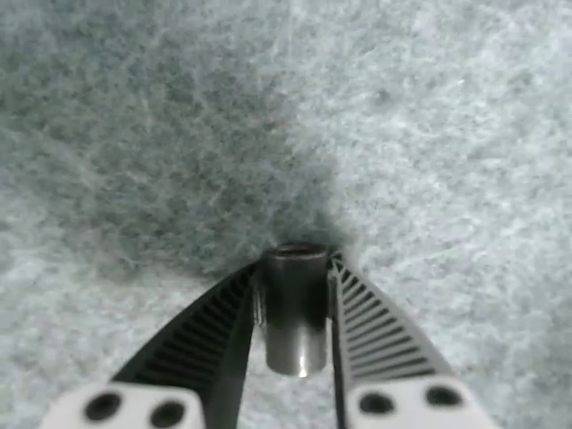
quick check: the spot at <239, 143> or the spot at <384, 407> closer to cam?
Answer: the spot at <384, 407>
Could you estimate how far the dark metal sleeve at pixel <294, 308> is from the camera?
Answer: approx. 108 millimeters
is the spot at <451, 264> further away than 70 millimeters from cam
(yes/no)
Answer: yes
In three-dimensional space, how far apart are the dark metal sleeve at pixel <294, 308> and the spot at <34, 145>?
Answer: approx. 84 millimeters
Camera distance of the spot at <34, 145>?
Answer: approx. 110 millimeters
How far away does the spot at <297, 160> sit from the point where this was shot?
Answer: approx. 117 millimeters
From the camera, how far is the spot at <222, 69>?
Answer: approx. 113 millimeters
